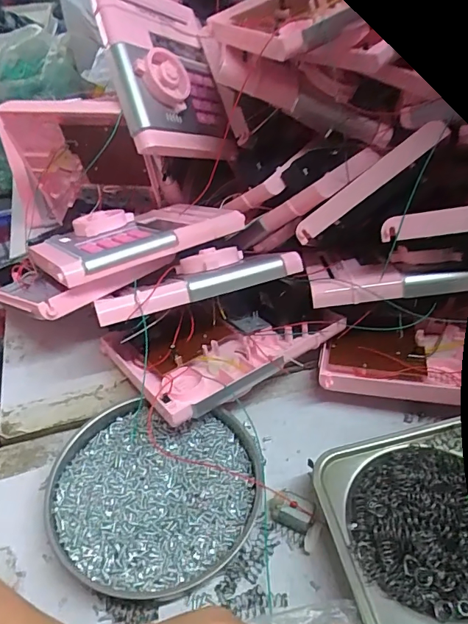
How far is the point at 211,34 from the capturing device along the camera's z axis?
16.25 inches

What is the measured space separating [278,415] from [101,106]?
311 mm

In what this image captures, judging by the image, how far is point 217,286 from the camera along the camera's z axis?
0.353m

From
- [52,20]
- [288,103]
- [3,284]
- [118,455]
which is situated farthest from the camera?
[52,20]

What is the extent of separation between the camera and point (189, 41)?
1.542 ft

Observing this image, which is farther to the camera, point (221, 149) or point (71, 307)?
point (221, 149)

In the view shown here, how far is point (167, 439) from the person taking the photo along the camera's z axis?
343 mm

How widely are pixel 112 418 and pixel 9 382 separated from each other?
0.340ft

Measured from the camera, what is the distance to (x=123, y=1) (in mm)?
419

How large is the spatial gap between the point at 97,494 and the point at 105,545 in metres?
0.033

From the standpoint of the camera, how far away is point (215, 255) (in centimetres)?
37.1

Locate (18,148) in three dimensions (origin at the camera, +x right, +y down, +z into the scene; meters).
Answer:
(-0.218, -0.166, 0.476)

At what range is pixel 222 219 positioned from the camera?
41.4 cm

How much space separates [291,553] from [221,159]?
365 mm

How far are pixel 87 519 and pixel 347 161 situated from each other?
1.109 ft

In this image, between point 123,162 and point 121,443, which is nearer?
point 121,443

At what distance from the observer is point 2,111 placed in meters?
0.436

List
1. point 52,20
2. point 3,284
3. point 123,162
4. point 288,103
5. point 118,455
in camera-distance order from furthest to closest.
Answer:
point 52,20 → point 123,162 → point 3,284 → point 288,103 → point 118,455

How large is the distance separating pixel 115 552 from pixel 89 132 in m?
0.360

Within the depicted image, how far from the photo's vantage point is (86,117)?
431 mm

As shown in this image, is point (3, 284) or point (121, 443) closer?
point (121, 443)

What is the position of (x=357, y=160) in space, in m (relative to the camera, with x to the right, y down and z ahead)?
(0.110, -0.135, 0.419)

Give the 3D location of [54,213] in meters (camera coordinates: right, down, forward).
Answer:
(-0.207, -0.114, 0.544)
